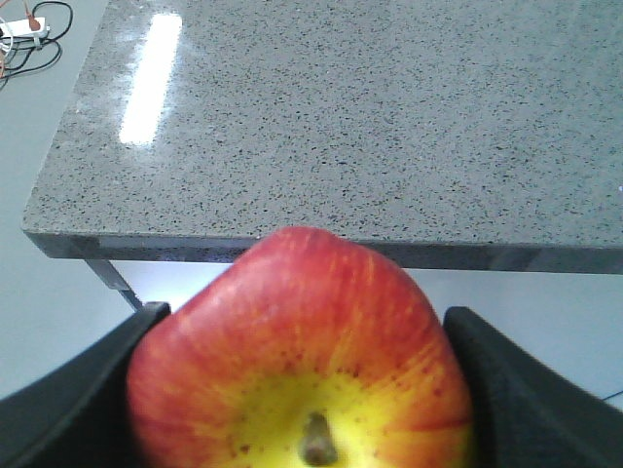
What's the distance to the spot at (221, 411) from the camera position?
roughly 81 mm

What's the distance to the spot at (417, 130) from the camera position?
roughly 378 mm

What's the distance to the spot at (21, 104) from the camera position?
roughly 1564 mm

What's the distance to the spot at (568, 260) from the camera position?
roughly 338 mm

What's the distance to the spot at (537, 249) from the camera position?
roughly 328 mm

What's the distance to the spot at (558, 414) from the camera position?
roughly 68 mm

